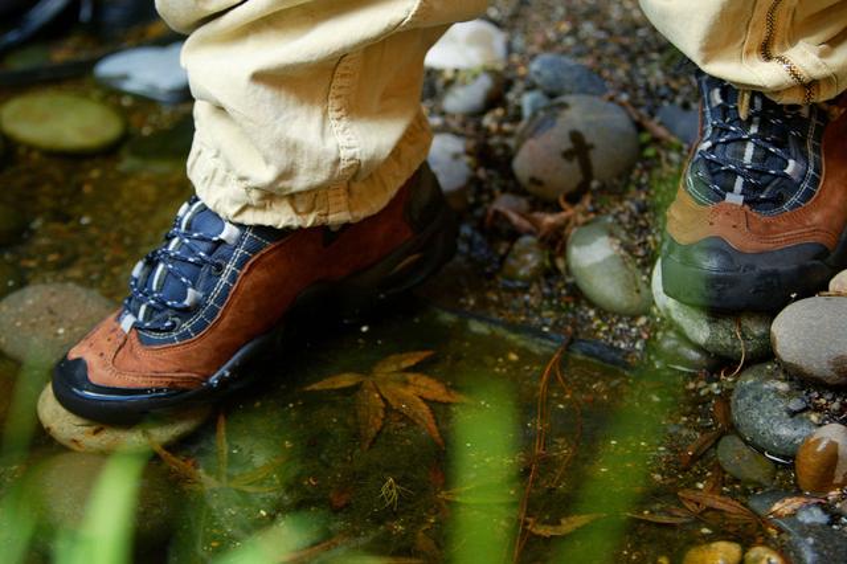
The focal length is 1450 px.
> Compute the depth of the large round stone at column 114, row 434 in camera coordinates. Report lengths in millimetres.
885
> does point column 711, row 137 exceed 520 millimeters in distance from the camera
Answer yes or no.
Yes.
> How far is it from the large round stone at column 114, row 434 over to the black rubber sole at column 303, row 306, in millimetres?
141
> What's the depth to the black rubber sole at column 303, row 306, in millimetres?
919
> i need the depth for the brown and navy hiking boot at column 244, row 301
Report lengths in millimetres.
888
